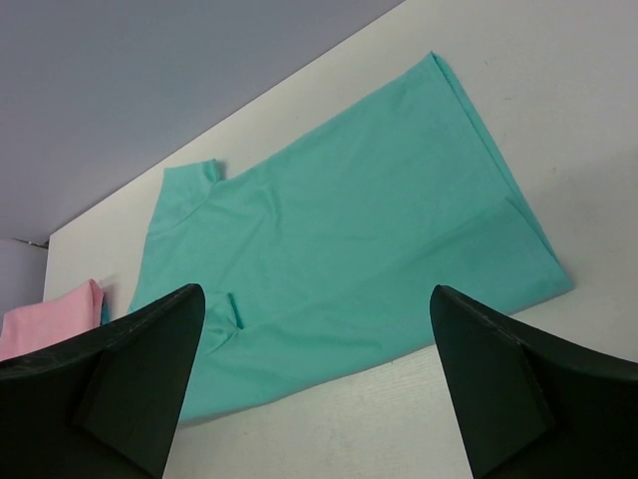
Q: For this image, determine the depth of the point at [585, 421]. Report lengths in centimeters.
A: 6.1
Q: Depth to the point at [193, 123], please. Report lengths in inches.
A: 27.2
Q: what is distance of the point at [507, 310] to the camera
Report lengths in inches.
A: 14.6
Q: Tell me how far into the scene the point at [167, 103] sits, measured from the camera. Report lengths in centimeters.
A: 64.0
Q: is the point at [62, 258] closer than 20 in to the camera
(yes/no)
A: no
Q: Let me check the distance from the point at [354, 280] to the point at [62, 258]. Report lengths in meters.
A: 0.688
